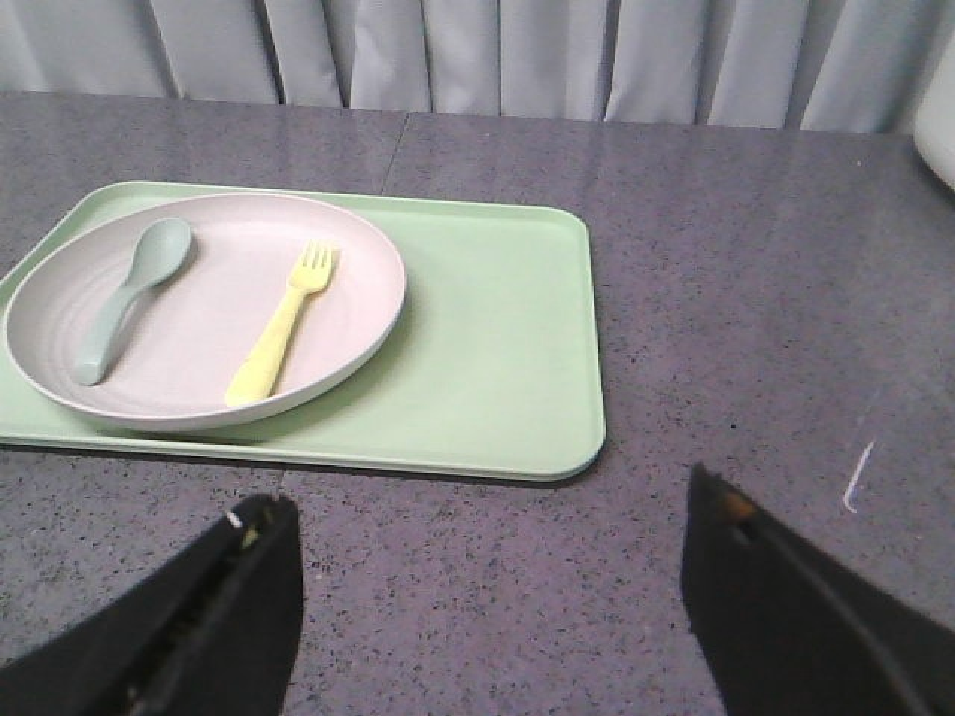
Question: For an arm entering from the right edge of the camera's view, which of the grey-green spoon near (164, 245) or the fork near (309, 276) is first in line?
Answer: the fork

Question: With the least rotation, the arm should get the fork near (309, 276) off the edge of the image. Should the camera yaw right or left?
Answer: right

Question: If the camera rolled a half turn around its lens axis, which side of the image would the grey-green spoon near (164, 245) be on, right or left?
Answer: right

